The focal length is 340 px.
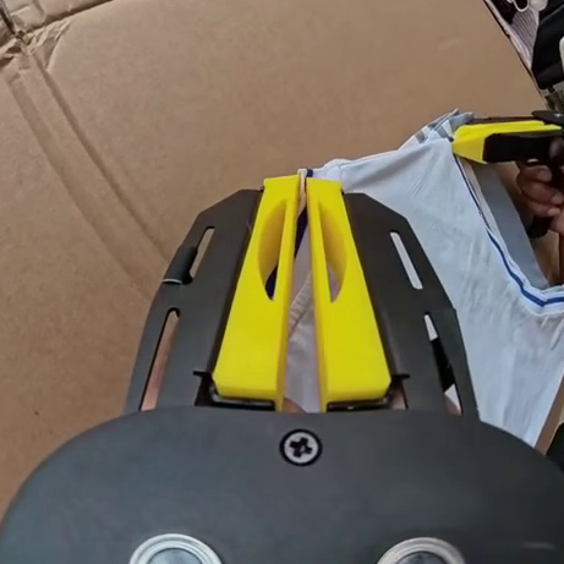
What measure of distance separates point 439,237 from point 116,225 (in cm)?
32.3

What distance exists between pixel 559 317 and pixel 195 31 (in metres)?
0.709

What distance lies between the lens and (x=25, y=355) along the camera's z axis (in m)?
0.204

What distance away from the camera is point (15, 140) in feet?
0.629

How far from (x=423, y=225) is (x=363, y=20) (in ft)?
0.948

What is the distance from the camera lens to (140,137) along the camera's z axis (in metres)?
0.238

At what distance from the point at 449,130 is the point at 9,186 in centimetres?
48.0

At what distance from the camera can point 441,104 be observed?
1.393 feet

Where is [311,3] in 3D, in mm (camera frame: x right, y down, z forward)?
(35, -327, 318)

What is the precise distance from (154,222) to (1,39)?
0.659 feet

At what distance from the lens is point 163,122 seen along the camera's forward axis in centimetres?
24.6

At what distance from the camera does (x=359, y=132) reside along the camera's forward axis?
34.3 centimetres

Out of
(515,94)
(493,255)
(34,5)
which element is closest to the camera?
(34,5)

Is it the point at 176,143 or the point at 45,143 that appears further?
the point at 176,143

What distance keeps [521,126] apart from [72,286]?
0.492 meters

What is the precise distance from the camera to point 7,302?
0.198 metres

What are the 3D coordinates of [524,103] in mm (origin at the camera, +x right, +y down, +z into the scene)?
(566, -371, 598)

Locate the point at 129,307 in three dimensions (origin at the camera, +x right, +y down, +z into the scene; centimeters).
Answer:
(-10.9, 2.3, 23.9)

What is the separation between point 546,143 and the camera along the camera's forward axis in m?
0.323

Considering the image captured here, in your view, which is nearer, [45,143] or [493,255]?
[45,143]

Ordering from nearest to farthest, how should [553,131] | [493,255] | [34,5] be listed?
[34,5]
[553,131]
[493,255]

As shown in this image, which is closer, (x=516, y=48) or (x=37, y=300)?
(x=37, y=300)

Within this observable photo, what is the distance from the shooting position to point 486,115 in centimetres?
49.2
